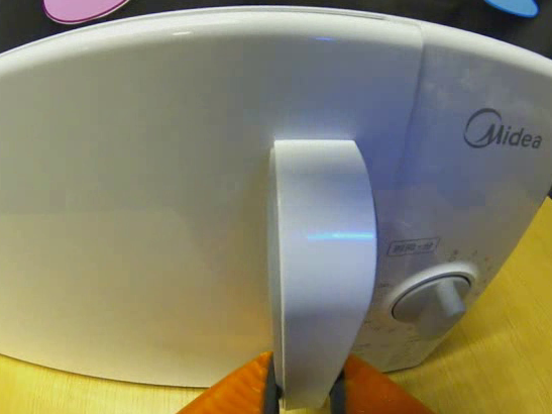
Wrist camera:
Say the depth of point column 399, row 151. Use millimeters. 88 millimeters
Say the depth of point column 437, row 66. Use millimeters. 71 millimeters
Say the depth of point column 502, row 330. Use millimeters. 243 millimeters
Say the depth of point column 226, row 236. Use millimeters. 107 millimeters
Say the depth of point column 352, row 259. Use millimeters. 67 millimeters
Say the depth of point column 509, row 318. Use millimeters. 253 millimeters
